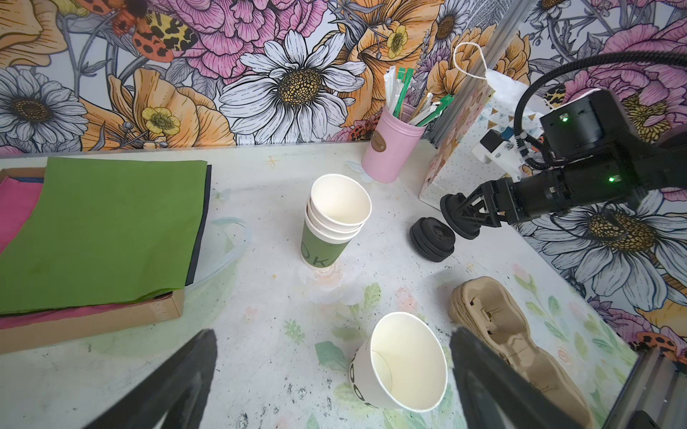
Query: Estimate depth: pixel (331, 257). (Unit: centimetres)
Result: 37.6
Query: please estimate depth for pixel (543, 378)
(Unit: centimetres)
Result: 35.8
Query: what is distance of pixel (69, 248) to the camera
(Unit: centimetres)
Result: 28.5
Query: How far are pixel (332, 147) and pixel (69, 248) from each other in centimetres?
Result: 52.5
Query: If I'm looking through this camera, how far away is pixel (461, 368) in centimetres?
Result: 9.5
